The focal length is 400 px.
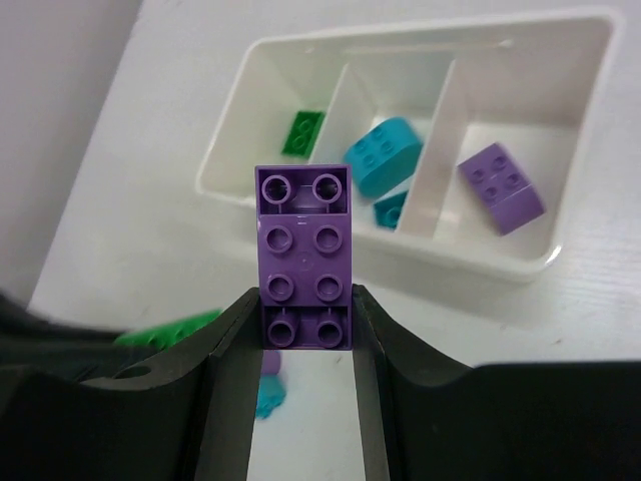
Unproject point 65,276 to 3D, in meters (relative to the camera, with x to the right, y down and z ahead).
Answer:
(-0.374, 0.048, 0.571)

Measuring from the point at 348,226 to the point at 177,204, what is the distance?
396mm

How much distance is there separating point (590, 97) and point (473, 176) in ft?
0.30

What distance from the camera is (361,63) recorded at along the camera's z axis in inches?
11.88

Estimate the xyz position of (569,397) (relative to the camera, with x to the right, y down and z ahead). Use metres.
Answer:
(0.020, 0.013, 0.032)

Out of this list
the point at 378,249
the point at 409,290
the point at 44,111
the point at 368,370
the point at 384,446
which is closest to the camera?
the point at 384,446

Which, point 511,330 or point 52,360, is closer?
point 52,360

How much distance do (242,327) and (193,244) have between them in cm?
36.3

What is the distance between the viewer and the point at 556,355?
0.806 feet

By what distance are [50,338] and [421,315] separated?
244 mm

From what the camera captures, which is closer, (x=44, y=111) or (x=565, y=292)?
(x=565, y=292)

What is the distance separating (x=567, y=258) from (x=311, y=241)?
0.21 meters

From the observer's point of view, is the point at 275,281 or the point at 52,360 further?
the point at 52,360

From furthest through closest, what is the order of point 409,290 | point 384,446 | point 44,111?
point 44,111
point 409,290
point 384,446

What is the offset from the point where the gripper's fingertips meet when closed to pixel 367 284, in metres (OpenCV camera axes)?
(0.042, 0.014, 0.175)

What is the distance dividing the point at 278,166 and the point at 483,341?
208mm

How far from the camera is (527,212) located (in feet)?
0.85

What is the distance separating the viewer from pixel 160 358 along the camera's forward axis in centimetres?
8.4

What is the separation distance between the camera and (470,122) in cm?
30.9

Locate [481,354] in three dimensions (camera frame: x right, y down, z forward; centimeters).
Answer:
(10.8, 7.5, 26.8)

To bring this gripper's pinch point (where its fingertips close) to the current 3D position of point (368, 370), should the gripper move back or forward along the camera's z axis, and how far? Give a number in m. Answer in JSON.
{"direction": "back", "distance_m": 0.058}

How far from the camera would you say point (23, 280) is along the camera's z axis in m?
0.66

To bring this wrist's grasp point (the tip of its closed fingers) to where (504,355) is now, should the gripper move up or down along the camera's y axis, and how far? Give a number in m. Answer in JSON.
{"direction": "down", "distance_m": 0.055}

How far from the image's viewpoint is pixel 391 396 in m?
0.07

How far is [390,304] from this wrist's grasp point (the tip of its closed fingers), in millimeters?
173

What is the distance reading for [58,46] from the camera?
25.49 inches

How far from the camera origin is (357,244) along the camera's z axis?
338 mm
